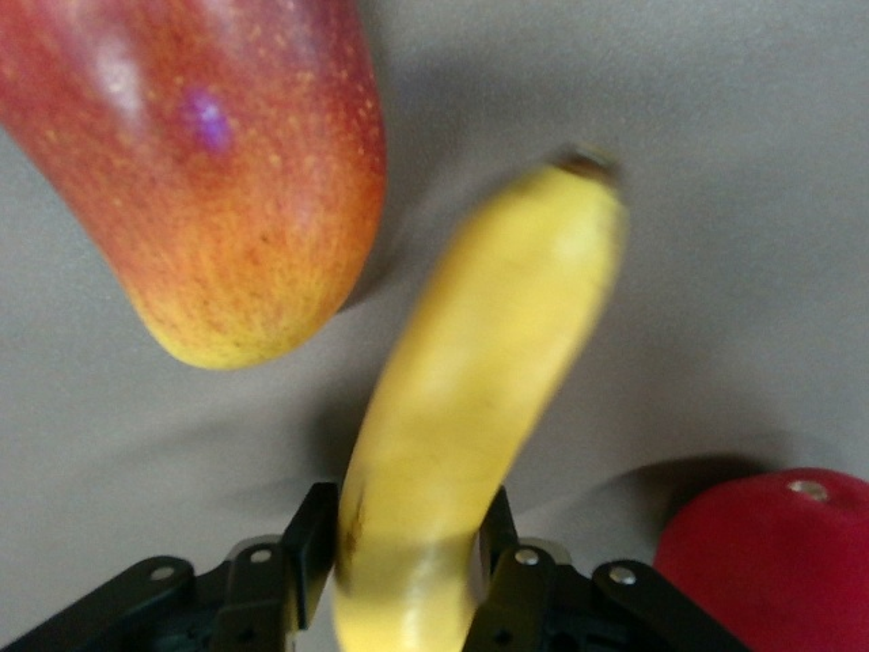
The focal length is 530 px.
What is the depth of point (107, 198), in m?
0.086
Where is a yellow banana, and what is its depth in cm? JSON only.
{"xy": [475, 394], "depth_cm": 11.8}
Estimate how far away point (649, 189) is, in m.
0.137
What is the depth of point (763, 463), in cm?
16.6
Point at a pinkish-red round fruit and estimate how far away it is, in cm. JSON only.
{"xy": [774, 557], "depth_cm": 12.0}
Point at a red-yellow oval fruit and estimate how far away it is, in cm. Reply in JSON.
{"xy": [232, 178], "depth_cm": 8.4}
